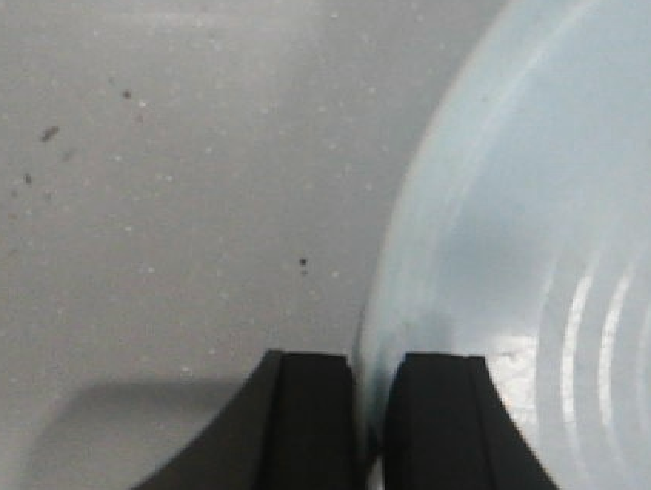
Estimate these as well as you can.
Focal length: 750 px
[request] depth from camera for pixel (442,271)
Answer in a sentence.
[reply] The distance from the camera to pixel (442,271) comes out to 12.6 centimetres.
[request] depth from camera for pixel (343,62)
Answer in a sentence.
[reply] The distance from the camera to pixel (343,62) comes out to 11.9 centimetres.
[request] depth from camera for pixel (154,333)
Answer in a sentence.
[reply] The distance from the camera to pixel (154,333) comes out to 12.6 centimetres.
[request] depth from camera for pixel (171,464)
Answer in a sentence.
[reply] The distance from the camera to pixel (171,464) comes out to 8.6 centimetres.
[request] depth from camera for pixel (350,116)
Answer in a sentence.
[reply] The distance from the camera to pixel (350,116) comes out to 12.1 centimetres.
[request] depth from camera for pixel (8,470)
Answer in a sentence.
[reply] The distance from the camera to pixel (8,470) comes out to 12.9 centimetres.
